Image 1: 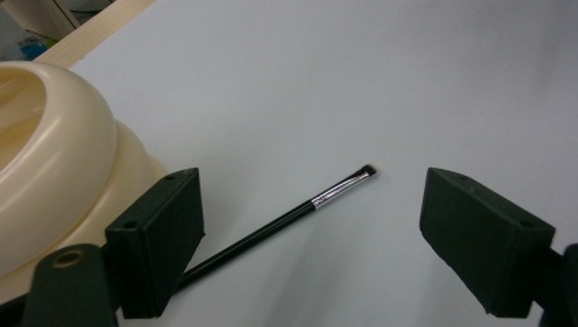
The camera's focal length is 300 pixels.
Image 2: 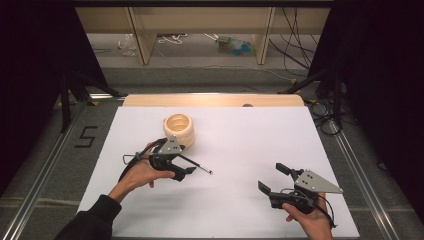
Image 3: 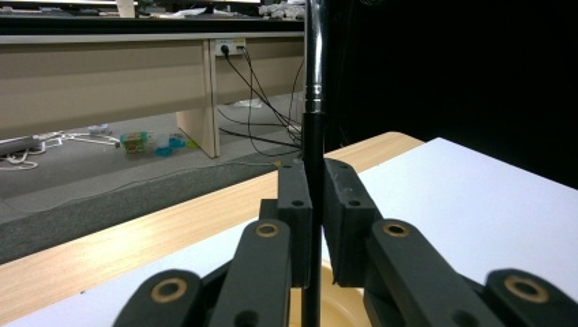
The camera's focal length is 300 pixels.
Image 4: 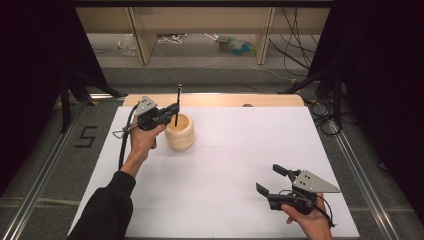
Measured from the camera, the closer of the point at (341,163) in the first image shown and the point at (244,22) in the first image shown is the point at (341,163) in the first image shown.
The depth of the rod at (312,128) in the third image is 97 mm.
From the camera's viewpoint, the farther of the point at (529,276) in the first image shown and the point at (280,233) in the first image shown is the point at (280,233) in the first image shown.
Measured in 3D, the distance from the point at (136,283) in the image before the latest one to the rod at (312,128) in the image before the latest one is 233 mm.
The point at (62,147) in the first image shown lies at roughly 102 mm from the camera.
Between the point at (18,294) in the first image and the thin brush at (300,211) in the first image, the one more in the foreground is the point at (18,294) in the first image.
